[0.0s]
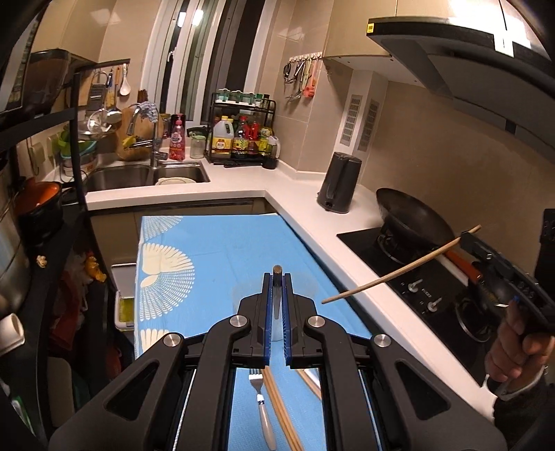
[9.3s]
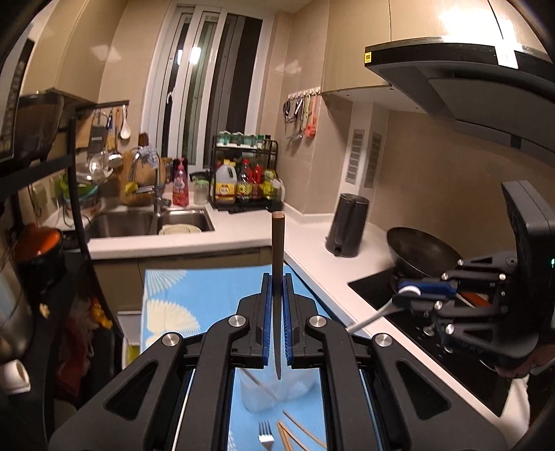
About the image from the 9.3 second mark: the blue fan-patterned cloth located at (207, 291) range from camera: 61 cm.
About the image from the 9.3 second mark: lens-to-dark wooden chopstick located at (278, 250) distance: 10 cm.
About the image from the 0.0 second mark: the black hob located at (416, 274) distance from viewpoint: 61 cm.
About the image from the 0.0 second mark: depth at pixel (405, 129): 87 cm.
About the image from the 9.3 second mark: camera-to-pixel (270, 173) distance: 132 cm.
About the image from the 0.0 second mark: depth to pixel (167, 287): 46 cm.
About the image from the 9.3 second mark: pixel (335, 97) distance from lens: 93 cm.
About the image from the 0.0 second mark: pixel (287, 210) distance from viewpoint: 83 cm.
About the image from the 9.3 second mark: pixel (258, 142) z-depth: 123 cm.
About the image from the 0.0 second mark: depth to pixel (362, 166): 114 cm.
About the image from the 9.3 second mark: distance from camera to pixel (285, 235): 99 cm.
